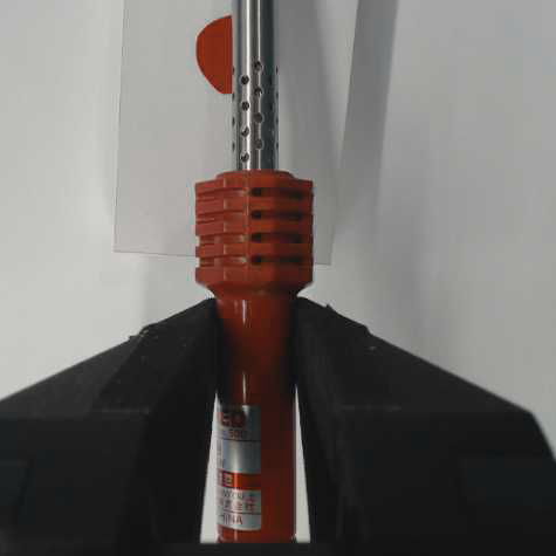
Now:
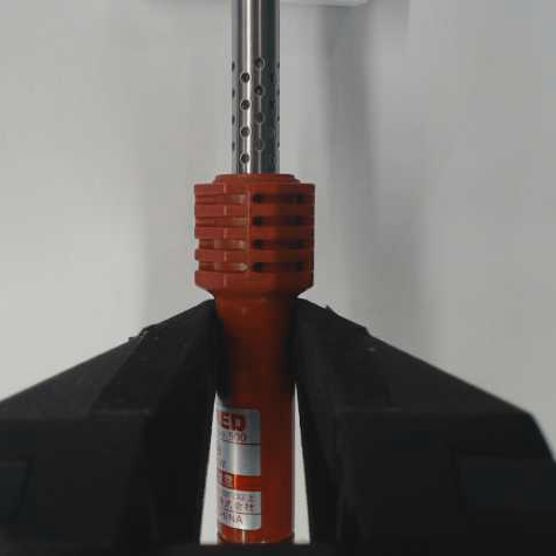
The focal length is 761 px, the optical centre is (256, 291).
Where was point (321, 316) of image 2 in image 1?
on the gripper
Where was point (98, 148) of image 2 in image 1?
hidden
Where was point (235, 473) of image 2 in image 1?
moved
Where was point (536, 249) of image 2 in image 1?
hidden
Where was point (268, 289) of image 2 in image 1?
moved
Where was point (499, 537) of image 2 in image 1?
on the gripper
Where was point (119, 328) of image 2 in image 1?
hidden
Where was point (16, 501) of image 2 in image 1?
on the gripper
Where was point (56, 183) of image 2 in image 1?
hidden
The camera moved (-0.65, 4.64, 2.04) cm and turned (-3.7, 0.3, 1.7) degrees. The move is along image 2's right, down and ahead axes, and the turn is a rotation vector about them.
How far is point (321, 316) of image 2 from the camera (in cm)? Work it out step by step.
In image 1: it moves with the camera, so can't triangulate
Estimated depth ≈ 13.5 cm
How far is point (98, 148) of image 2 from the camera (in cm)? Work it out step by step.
In image 1: hidden, so can't triangulate
Estimated depth ≈ 19.7 cm
